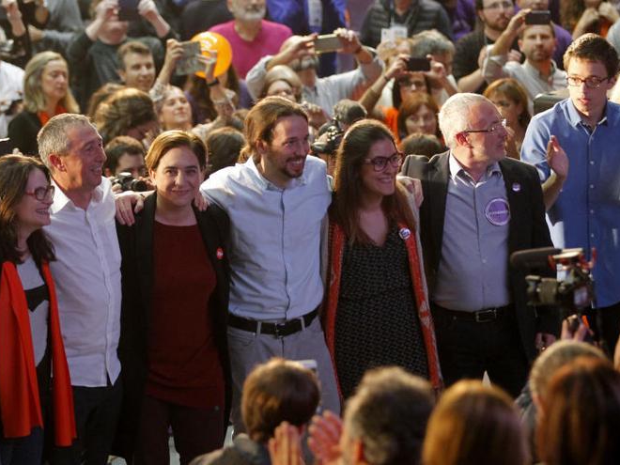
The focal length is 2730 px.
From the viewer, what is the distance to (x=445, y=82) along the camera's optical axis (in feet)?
63.0

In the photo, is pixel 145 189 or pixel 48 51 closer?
pixel 145 189

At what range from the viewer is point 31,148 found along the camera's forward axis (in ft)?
59.0

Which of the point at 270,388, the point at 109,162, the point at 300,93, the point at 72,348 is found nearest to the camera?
the point at 270,388

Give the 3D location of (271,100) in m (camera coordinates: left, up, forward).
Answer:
(0.17, 0.59, 12.13)

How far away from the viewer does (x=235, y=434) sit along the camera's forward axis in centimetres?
1170

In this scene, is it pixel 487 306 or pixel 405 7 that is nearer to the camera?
pixel 487 306

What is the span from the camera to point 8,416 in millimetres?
10749

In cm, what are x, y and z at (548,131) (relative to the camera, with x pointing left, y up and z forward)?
(-116, 49, 1328)

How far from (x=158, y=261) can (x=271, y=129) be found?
2.69 ft

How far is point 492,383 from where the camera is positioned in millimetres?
12475

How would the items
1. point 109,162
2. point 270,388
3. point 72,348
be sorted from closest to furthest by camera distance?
point 270,388, point 72,348, point 109,162

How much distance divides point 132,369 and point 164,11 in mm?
11718

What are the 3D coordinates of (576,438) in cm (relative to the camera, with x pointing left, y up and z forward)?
(-62, -48, 637)

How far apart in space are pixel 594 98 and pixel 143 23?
9.42 meters

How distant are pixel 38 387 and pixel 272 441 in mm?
3116

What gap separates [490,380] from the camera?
1263 cm

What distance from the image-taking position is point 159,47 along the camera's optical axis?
2144 centimetres

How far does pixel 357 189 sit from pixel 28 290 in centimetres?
174

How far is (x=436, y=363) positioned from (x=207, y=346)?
1061mm

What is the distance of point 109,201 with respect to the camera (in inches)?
463

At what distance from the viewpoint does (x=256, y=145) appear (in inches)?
478

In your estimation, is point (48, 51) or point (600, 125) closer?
point (600, 125)
